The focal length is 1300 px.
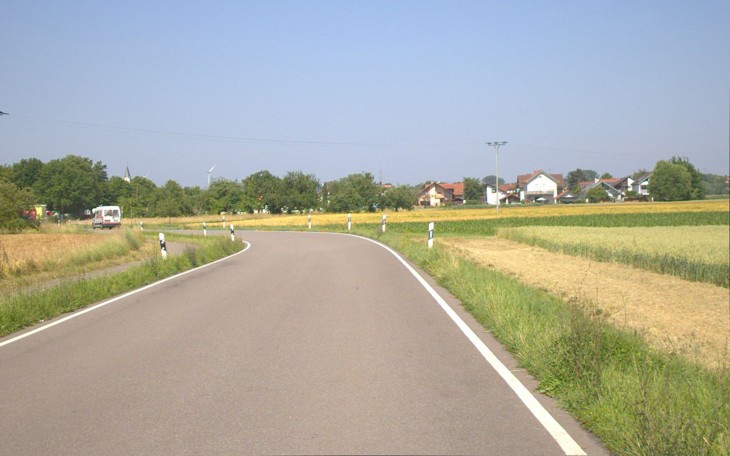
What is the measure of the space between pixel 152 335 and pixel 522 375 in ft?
18.9

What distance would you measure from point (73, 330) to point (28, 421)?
25.8ft

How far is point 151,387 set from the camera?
11038 millimetres

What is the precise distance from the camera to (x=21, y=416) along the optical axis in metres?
9.72

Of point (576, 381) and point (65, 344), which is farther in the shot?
point (65, 344)

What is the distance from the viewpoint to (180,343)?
14.7m

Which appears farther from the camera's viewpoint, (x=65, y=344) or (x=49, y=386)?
(x=65, y=344)

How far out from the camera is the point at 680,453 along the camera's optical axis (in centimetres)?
662

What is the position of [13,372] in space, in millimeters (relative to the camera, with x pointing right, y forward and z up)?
(-3428, 12780, -1453)

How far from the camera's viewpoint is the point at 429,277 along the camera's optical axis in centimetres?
2674

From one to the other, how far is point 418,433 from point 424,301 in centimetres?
1153

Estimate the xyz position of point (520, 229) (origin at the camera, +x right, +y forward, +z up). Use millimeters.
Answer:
(8556, 70659, -344)

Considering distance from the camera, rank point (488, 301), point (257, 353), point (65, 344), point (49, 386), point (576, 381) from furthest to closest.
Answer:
point (488, 301), point (65, 344), point (257, 353), point (49, 386), point (576, 381)

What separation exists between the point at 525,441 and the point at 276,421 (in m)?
1.82

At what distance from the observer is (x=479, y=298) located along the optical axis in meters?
19.0

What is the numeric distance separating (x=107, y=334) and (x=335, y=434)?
330 inches

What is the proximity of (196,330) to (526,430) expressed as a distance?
8.07 meters

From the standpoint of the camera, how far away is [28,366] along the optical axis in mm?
13258

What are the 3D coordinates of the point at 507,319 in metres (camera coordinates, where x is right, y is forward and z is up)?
(1.71, 15.34, -1.13)

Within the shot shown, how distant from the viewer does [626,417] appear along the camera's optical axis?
8627 mm

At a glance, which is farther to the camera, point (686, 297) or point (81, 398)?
point (686, 297)

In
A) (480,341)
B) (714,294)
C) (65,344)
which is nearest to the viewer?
(480,341)

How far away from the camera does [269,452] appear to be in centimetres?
797
